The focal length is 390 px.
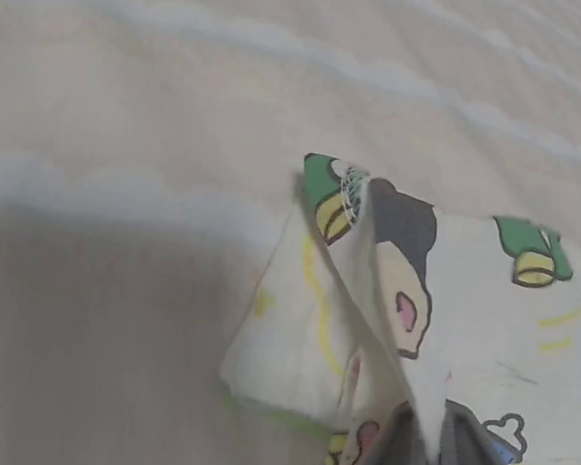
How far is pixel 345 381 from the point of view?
0.10 meters

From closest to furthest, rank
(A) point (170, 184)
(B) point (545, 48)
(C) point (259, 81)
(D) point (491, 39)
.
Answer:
(A) point (170, 184) → (C) point (259, 81) → (D) point (491, 39) → (B) point (545, 48)

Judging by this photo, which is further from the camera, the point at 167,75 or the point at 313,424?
the point at 167,75

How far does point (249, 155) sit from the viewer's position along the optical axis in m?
0.12

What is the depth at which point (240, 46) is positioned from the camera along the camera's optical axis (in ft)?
0.45

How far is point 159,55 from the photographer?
12.7cm

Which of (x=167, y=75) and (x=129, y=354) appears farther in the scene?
(x=167, y=75)

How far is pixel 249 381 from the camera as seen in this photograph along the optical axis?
9.7 centimetres

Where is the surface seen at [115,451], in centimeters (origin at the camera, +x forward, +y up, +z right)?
(8.4, -4.8, -4.3)

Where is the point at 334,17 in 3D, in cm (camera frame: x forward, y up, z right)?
(16.1, 9.6, 1.5)

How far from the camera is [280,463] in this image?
91mm

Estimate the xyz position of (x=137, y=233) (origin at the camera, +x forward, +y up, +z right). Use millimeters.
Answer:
(104, 0, -40)

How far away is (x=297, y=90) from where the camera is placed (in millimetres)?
138

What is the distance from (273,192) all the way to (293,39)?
70 millimetres

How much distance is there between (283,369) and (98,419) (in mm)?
46

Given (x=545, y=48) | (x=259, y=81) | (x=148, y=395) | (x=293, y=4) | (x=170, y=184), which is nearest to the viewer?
(x=148, y=395)

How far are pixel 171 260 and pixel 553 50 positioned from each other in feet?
0.97

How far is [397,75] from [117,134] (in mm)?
113

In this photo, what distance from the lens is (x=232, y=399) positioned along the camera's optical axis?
0.310 feet

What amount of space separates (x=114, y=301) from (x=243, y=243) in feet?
0.12

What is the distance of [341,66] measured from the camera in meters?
0.15

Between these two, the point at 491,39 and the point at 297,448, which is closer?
the point at 297,448

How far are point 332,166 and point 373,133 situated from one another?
36 mm
